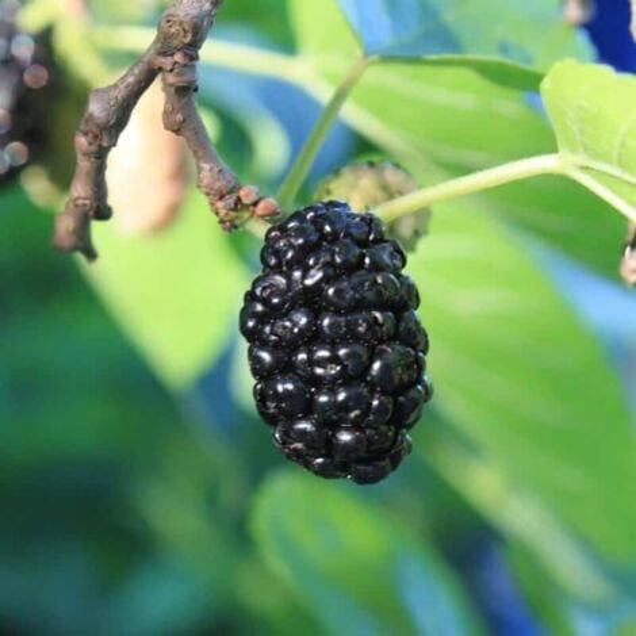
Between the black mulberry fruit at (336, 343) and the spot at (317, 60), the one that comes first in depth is the black mulberry fruit at (336, 343).
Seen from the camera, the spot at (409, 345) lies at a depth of 21.5 cm.
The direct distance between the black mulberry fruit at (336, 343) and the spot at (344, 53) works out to 7.8 cm.
